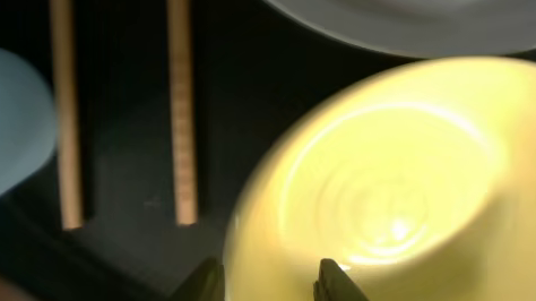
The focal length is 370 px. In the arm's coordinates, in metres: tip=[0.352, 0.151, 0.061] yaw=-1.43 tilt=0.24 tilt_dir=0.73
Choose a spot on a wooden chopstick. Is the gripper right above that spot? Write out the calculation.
Wooden chopstick: pixel (68, 109)
Spot straight below the gripper: (282, 212)
Gap right in the image: about -0.094 m
Gap up in the image: about 0.034 m
Image right, in the arm's axes = (cos(yaw), sin(yaw)) = (cos(-1.43), sin(-1.43)) = (0.140, -0.990)
Image up, in the arm's axes = (-sin(yaw), cos(yaw)) = (0.990, 0.140)
Move = gap right * image right + gap up * image up = -0.094 * (0.140, -0.990) + 0.034 * (0.990, 0.140) = (0.021, 0.098) m
New position = tip + move = (0.352, 0.151) + (0.021, 0.098) = (0.373, 0.249) m
Distance to move = sqrt(0.021^2 + 0.098^2) = 0.100 m
Lined up (within 0.02 m)? 0.100 >= 0.02, so no
